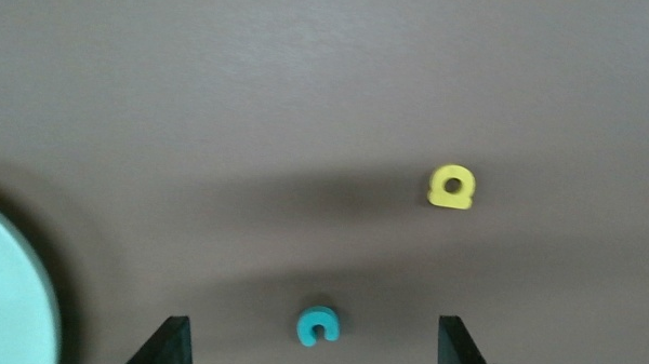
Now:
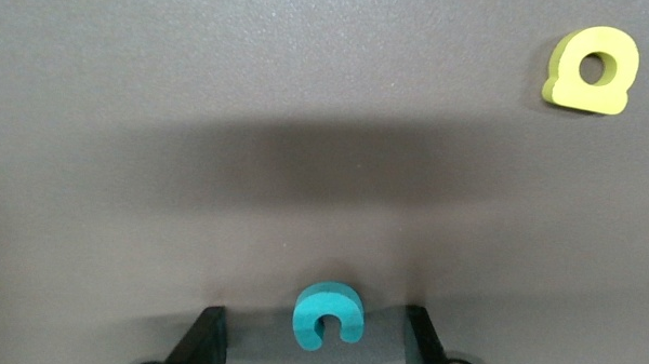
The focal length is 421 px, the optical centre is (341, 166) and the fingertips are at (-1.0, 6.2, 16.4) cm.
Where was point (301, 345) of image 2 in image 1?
[302, 342]
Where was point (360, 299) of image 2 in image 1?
[337, 316]
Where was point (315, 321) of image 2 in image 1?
[310, 328]
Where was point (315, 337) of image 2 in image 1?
[310, 338]
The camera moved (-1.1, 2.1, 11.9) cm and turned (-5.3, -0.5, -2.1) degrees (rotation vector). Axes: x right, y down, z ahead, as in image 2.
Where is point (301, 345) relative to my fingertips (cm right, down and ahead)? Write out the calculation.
Same point in image 1: (302, 342)
Lens distortion: small
With the camera's turn undone = (302, 342) rotated by (5.3, 0.5, 2.1) degrees = (301, 296)
Shift in y = 296 - 345 = -49 px
Pixels from centre = 296 - 166 = 130 px
Depth = (focal length * move down - pixels from centre * move ahead) / shift = (421 * 2.1 - 130 * 11.9) / (-49) = (884.1 - 1547) / (-49) = -662.9 / (-49) = 13.5 cm
Right of the camera = (x - centre x) * depth / focal length = (301 - 341) * 13.5 / 421 = -1.3 cm
Down from the camera = (y - centre y) * depth / focal length = (345 - 166) * 13.5 / 421 = 5.7 cm
From the fingertips = (right, down, depth) - fingertips = (-1.3, 5.7, 13.5) - (-1.0, 6.2, 16.4) = (-0.3, -0.5, -2.9) cm
Would closing now pinch that exact spot? maybe
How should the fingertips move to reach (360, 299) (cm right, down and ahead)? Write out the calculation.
Same point in image 1: (337, 316)
Lens distortion: small
With the camera's turn undone = (337, 316) rotated by (5.3, 0.5, 2.1) degrees = (336, 273)
Shift in y = 273 - 299 = -26 px
Pixels from centre = 273 - 166 = 107 px
Depth = (focal length * move down - pixels from centre * move ahead) / shift = (421 * 2.1 - 107 * 11.9) / (-26) = (884.1 - 1273.3) / (-26) = -389.2 / (-26) = 15.0 cm
Right of the camera = (x - centre x) * depth / focal length = (360 - 341) * 15.0 / 421 = 0.7 cm
Down from the camera = (y - centre y) * depth / focal length = (299 - 166) * 15.0 / 421 = 4.7 cm
From the fingertips = (right, down, depth) - fingertips = (0.7, 4.7, 15.0) - (-1.0, 6.2, 16.4) = (1.7, -1.5, -1.4) cm
Would closing now pinch that exact spot? maybe
